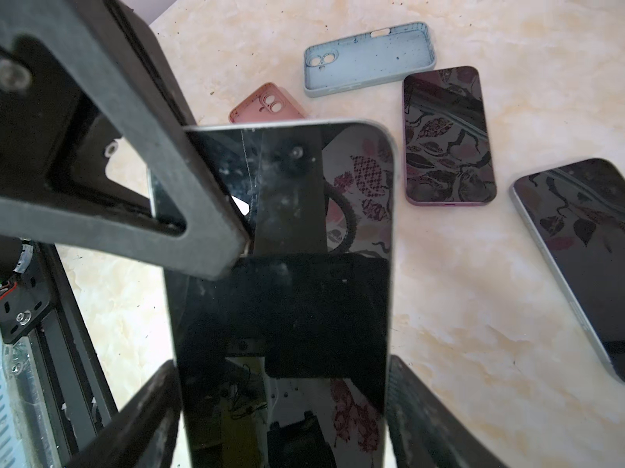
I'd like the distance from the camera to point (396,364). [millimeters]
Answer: Point (396,364) sits about 91 mm away.
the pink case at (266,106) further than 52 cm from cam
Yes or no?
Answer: No.
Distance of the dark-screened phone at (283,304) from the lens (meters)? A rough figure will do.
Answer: The dark-screened phone at (283,304) sits about 0.08 m away.
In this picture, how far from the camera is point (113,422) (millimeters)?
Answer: 62 mm or so.
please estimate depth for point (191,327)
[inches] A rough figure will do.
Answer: 3 in from the camera.
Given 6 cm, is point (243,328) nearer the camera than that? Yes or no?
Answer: No.
